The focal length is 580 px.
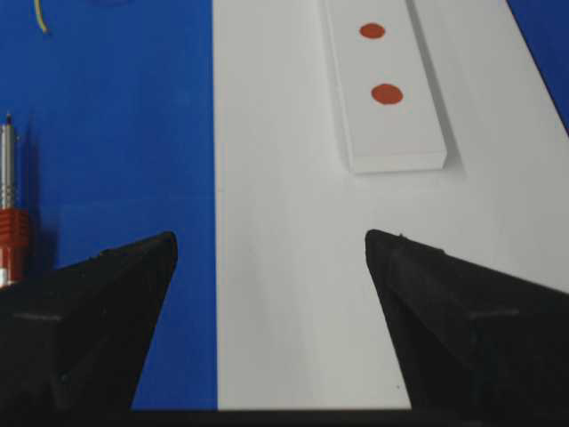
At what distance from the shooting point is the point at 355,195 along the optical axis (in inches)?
13.10

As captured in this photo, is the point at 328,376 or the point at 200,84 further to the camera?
the point at 200,84

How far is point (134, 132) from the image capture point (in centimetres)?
37.6

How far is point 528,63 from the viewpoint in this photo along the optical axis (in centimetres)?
38.5

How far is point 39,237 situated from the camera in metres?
0.334

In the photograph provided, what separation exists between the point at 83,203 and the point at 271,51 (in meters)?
0.166

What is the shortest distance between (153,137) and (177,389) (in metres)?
0.166

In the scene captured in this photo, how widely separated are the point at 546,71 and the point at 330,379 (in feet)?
0.833

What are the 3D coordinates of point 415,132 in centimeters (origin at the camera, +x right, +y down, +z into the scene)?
(7.8, -5.2, 33.3)

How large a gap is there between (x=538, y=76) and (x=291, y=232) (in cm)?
20.0

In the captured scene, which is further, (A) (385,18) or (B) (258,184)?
(A) (385,18)

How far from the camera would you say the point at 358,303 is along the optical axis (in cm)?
29.6

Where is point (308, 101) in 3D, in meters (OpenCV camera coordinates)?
(0.018, -0.078, 0.375)

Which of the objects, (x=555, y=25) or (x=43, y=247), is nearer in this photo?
(x=43, y=247)

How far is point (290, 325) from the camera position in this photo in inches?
11.49

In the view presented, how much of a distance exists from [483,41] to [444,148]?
0.121 m

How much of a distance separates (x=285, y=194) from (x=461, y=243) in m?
0.102

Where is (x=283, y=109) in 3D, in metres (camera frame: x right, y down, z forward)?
(0.002, -0.072, 0.372)

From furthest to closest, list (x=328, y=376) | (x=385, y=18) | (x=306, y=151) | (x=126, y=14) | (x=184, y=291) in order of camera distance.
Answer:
1. (x=126, y=14)
2. (x=385, y=18)
3. (x=306, y=151)
4. (x=184, y=291)
5. (x=328, y=376)

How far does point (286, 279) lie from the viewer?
0.306 m

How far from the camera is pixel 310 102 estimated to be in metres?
0.374

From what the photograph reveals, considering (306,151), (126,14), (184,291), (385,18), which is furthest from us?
(126,14)

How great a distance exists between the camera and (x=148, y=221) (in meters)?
0.337
